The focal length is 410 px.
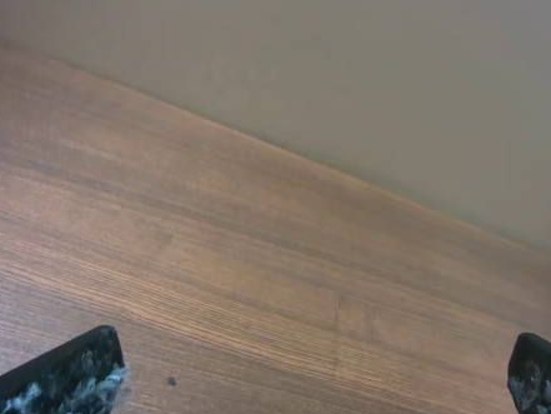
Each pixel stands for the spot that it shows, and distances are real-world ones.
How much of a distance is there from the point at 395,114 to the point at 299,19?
0.629ft

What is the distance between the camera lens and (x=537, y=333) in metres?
0.446

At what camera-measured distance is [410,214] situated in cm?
59.3

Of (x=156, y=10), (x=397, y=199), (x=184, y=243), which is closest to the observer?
(x=184, y=243)

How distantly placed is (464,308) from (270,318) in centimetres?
24.2

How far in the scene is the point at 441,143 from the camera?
1.968 ft

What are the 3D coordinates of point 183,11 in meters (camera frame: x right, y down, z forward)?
(-0.123, -0.263, 0.561)

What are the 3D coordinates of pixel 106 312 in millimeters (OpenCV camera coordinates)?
(-115, 73, 294)

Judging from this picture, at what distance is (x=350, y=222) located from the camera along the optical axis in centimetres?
51.3

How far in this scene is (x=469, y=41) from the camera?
525 millimetres

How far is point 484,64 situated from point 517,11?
7.5 centimetres

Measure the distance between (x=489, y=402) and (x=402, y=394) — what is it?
0.296ft

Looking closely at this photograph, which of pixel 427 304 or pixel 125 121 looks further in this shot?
pixel 125 121

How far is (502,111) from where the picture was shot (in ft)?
1.847

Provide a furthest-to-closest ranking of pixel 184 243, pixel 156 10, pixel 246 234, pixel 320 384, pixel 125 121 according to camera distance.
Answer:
pixel 156 10, pixel 125 121, pixel 246 234, pixel 184 243, pixel 320 384

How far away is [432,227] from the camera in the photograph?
0.582 meters

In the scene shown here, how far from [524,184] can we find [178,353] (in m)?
0.587

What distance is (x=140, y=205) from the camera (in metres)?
0.401

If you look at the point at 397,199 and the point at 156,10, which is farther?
the point at 397,199

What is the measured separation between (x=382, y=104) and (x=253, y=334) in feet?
1.334

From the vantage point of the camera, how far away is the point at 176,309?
0.314m

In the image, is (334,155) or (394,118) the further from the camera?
(334,155)

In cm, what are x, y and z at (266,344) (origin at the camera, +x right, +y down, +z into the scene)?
(-0.6, 10.5, 31.3)
